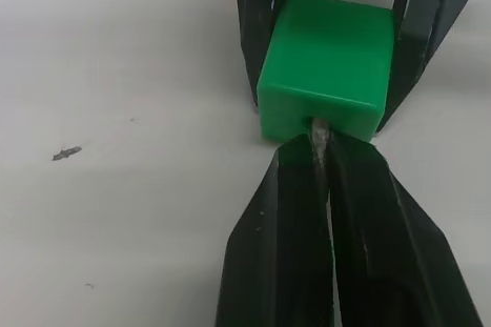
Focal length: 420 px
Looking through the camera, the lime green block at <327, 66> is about 0.092 meters away.
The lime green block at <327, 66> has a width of 0.027 meters.
